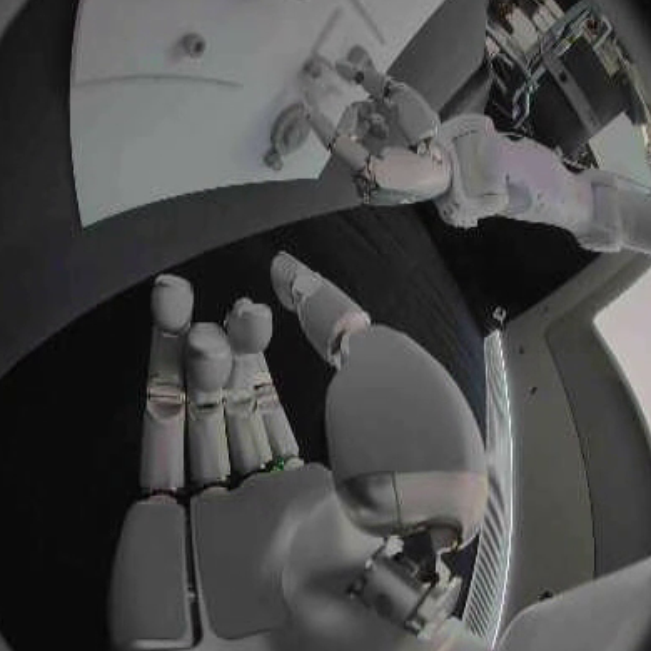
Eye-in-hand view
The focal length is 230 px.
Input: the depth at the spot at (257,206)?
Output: around 354 millimetres
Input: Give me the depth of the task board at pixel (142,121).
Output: around 111 millimetres
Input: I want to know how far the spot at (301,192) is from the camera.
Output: around 428 millimetres
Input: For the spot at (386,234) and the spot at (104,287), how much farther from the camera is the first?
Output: around 1380 millimetres
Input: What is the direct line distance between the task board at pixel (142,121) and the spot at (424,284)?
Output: around 1888 millimetres
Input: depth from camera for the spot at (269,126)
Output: around 226 millimetres
